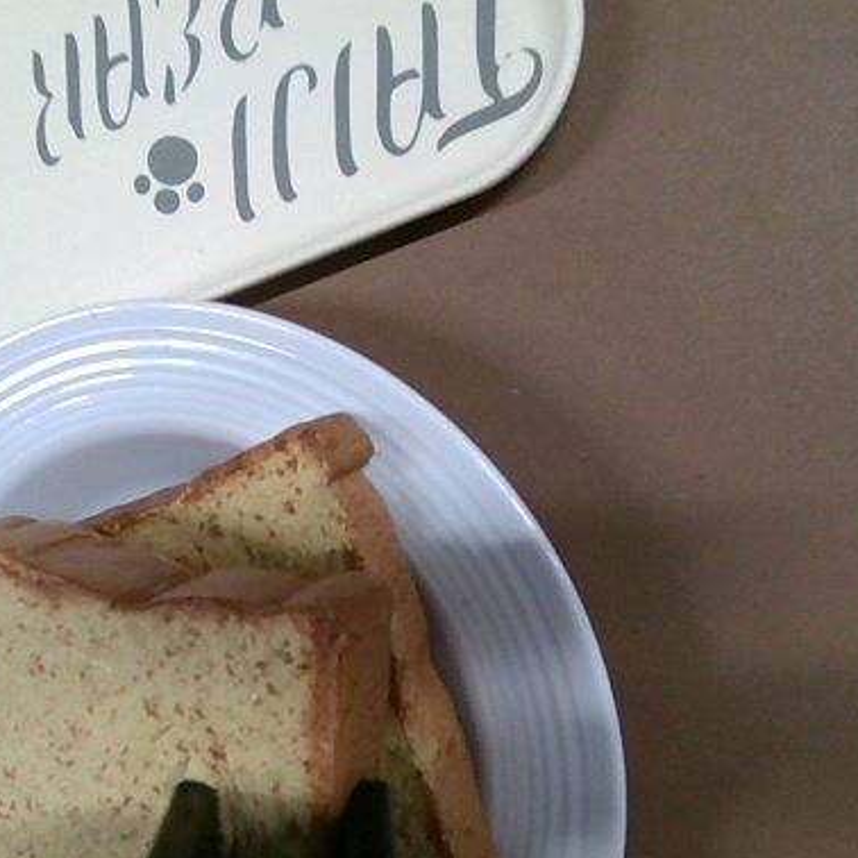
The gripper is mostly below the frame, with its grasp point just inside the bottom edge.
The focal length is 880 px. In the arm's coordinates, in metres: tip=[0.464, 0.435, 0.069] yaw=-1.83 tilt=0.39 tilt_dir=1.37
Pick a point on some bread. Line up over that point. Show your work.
Bread: pixel (46, 673)
Spot straight below the gripper: (283, 827)
Offset right in the image ≈ -0.042 m
Offset up in the image ≈ 0.029 m
Image right, in the arm's axes = (cos(yaw), sin(yaw)) = (cos(-1.83), sin(-1.83)) = (-0.256, -0.967)
Image up, in the arm's axes = (-sin(yaw), cos(yaw)) = (0.967, -0.256)
Move = offset right · image right + offset up · image up = -0.042 · (-0.256, -0.967) + 0.029 · (0.967, -0.256) = (0.039, 0.033) m
Target = tip + move = (0.464, 0.435) + (0.039, 0.033) = (0.503, 0.468) m
Length of the move = √(0.039² + 0.033²) = 0.051 m
Lined up before the move (within 0.02 m)? 0.051 ≥ 0.02, so no
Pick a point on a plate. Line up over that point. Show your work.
Plate: pixel (101, 407)
Spot straight below the gripper: (283, 827)
Offset right in the image ≈ -0.065 m
Offset up in the image ≈ 0.077 m
Image right, in the arm's axes = (cos(yaw), sin(yaw)) = (cos(-1.83), sin(-1.83)) = (-0.256, -0.967)
Image up, in the arm's axes = (-sin(yaw), cos(yaw)) = (0.967, -0.256)
Move = offset right · image right + offset up · image up = -0.065 · (-0.256, -0.967) + 0.077 · (0.967, -0.256) = (0.091, 0.043) m
Target = tip + move = (0.464, 0.435) + (0.091, 0.043) = (0.555, 0.478) m
Length of the move = √(0.091² + 0.043²) = 0.101 m
Lined up before the move (within 0.02 m)? 0.101 ≥ 0.02, so no
